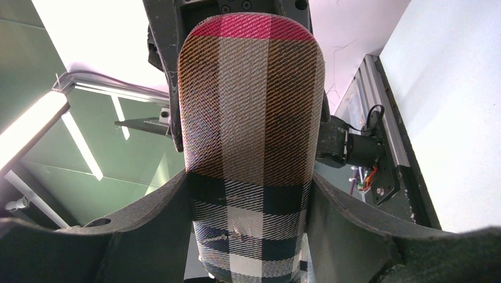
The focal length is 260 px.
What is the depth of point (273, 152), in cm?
10.6
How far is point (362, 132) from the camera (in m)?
0.566
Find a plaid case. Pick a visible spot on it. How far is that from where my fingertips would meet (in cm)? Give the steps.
Where the fingertips would meet: at (249, 170), depth ≈ 14.9 cm
Plaid case: at (251, 70), depth ≈ 9.5 cm
Forward = object depth - fingertip depth = 9.5 - 14.9 = -5.4 cm
Right of the fingertips ≈ 0.1 cm
Down from the fingertips ≈ -4.4 cm
Total distance = √(forward² + right² + down²) = √((-5.4)² + 0.1² + (-4.4)²) = 7.0 cm
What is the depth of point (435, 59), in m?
0.399
